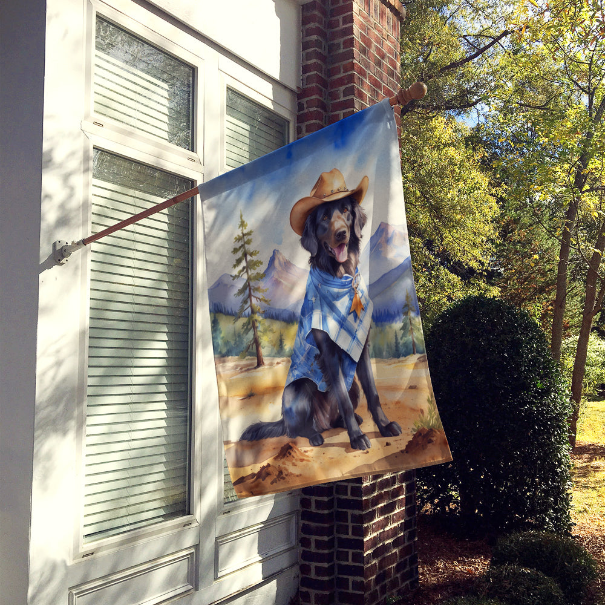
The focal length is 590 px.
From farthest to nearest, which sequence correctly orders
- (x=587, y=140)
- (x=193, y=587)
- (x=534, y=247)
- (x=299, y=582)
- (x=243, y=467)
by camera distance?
(x=534, y=247)
(x=587, y=140)
(x=299, y=582)
(x=193, y=587)
(x=243, y=467)

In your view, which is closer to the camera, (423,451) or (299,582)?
(423,451)

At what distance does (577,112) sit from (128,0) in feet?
21.5

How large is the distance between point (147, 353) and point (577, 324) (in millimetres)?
14767

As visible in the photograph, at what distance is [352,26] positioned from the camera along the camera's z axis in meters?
4.54

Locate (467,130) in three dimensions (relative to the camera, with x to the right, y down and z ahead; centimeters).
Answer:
(443, -463, 1592)

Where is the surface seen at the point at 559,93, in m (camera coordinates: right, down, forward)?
(3.79, -3.07, 8.71)

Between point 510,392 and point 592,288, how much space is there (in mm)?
5678

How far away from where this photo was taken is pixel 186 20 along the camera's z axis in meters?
3.56

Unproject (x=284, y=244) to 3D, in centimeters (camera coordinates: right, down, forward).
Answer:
(-8, -25, 252)

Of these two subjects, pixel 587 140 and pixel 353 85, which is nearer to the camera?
pixel 353 85

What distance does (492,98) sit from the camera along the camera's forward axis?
11.6 m

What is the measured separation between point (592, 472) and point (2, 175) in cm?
981

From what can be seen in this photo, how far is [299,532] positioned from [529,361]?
2913 mm

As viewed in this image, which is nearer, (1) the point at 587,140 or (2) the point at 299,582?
(2) the point at 299,582

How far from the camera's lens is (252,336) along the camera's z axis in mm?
2439

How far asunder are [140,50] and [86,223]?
112 centimetres

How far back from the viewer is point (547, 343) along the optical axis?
6.07m

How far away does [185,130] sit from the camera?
3.61m

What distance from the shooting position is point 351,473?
2.51 metres

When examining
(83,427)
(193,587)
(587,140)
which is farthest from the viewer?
(587,140)

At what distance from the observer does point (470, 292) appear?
492 inches

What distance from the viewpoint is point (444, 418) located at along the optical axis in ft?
19.4
